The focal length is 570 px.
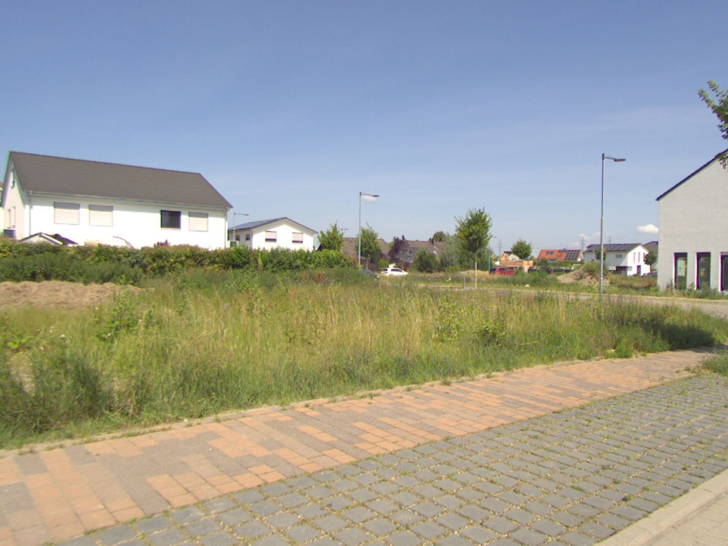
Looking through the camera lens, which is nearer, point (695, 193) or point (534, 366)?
point (534, 366)

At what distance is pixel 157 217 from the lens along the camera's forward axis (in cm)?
4329

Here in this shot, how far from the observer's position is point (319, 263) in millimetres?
37149

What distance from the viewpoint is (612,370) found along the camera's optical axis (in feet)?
27.7

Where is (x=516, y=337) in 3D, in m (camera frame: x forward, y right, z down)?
(9.53, 2.56, 1.04)

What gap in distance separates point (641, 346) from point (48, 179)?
40.7 m

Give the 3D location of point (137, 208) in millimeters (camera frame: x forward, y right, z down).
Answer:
(42429, -16498, -4498)

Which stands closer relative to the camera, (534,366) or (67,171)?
(534,366)

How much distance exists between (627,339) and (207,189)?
139 ft

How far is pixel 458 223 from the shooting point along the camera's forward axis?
42119 mm

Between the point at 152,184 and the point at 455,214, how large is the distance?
2361cm

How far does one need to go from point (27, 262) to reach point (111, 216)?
51.2 ft

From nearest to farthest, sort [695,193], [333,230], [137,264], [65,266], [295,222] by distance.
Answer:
[65,266] < [137,264] < [695,193] < [333,230] < [295,222]

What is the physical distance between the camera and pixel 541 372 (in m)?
8.06

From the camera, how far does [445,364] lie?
790 centimetres

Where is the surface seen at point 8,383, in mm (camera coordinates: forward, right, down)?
(5203, -3153, 953)

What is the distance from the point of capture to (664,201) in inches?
1430

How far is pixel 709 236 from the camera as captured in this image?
34.0m

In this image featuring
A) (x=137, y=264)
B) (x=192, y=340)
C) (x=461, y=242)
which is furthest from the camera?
(x=461, y=242)

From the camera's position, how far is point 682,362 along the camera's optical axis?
30.3ft

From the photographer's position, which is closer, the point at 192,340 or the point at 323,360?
the point at 192,340

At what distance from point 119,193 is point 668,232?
3755cm

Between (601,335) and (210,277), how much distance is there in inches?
903
